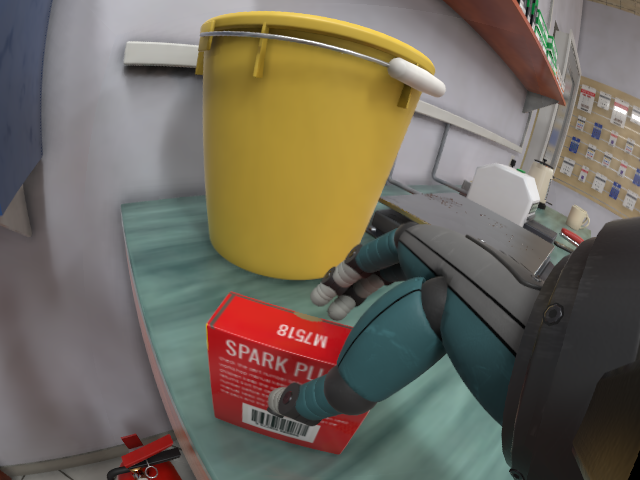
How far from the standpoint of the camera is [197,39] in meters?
0.369

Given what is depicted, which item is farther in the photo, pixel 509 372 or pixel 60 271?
pixel 60 271

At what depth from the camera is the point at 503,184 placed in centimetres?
66.4

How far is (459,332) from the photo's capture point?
0.061 metres

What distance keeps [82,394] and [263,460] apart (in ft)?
2.252

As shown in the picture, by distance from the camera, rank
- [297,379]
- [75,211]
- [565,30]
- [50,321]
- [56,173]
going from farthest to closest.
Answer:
[565,30] → [50,321] → [75,211] → [56,173] → [297,379]

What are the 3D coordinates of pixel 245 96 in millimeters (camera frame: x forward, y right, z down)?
(236, -64, -124)

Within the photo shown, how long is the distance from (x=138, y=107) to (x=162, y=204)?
16.2 cm

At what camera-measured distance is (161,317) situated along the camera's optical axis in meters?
0.244

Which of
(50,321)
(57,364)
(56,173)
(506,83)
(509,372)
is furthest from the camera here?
(506,83)

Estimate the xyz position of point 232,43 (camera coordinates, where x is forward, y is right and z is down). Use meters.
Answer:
(0.217, -0.076, -0.171)

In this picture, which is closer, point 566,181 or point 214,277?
point 214,277

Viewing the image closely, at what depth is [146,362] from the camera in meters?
0.597

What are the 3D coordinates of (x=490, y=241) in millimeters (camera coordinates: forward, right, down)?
(422, 268, 2)

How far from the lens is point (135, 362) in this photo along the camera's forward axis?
0.576 metres

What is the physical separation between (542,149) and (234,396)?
2134 millimetres

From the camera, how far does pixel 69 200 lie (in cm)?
35.8

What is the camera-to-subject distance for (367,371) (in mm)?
77

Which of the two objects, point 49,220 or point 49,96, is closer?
point 49,96

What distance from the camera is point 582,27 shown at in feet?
5.246

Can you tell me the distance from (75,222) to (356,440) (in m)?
0.498

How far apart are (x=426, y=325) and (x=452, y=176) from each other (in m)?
1.130

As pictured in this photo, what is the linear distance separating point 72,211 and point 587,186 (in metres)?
3.359
